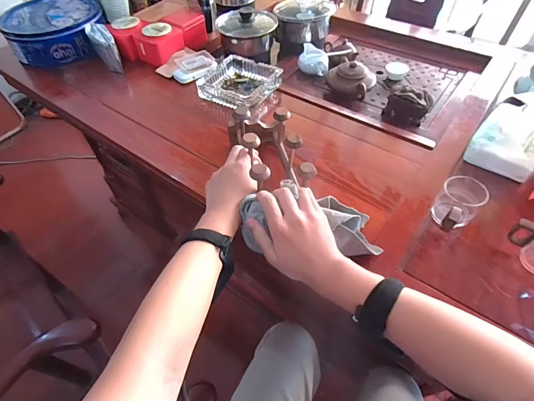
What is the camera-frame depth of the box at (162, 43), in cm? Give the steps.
Edges: (135, 44), (185, 44)
Real span parallel to the image plane ≈ 12.5 cm
Span in pixels = 185 - 135 = 50 px
Focal length ≈ 320 px
Distance from the camera = focal length · real span / span in pixels = 320 · 12.5 / 50 = 80.0 cm
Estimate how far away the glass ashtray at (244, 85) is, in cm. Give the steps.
Edges: (197, 79), (266, 98)
Real span parallel to the image plane ≈ 16.3 cm
Span in pixels = √((266 - 197)² + (98 - 79)²) = 72 px
Distance from the camera = focal length · real span / span in pixels = 320 · 16.3 / 72 = 72.4 cm
